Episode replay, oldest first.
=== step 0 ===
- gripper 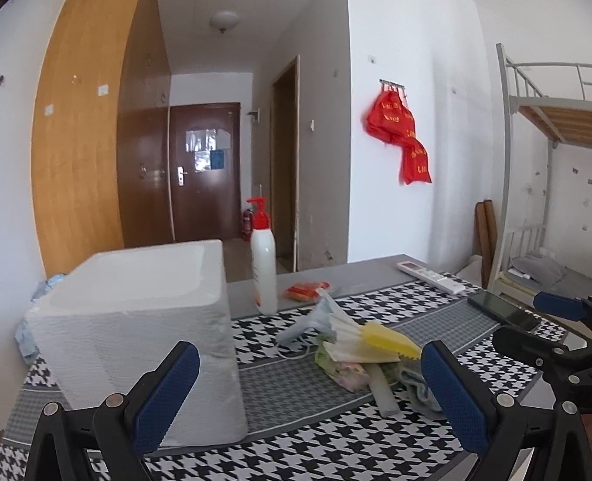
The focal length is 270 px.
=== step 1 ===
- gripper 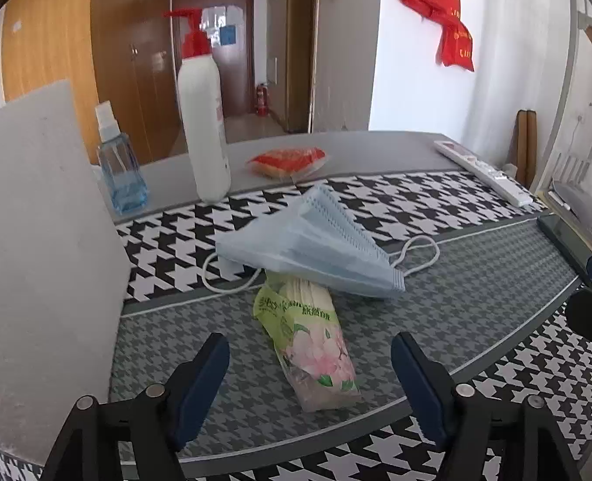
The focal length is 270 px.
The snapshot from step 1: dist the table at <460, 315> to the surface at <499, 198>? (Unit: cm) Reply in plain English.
Approximately 24.2 cm.
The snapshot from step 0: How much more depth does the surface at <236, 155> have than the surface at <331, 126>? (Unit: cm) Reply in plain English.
210.4 cm, approximately.
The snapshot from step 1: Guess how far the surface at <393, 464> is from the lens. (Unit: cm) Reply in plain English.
Its depth is about 9.1 cm.
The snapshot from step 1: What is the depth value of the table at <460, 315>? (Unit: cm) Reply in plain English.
About 15.7 cm from the camera.
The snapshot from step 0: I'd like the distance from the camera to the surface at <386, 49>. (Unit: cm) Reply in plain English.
Its depth is about 134.5 cm.
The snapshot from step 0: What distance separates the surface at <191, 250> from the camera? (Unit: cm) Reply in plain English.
The depth is 29.8 cm.
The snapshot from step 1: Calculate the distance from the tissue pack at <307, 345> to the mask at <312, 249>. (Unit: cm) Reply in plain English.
Best guess: 4.5 cm.
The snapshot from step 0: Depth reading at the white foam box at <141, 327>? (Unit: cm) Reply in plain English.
I'd estimate 15.3 cm.
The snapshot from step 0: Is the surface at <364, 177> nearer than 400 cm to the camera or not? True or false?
true
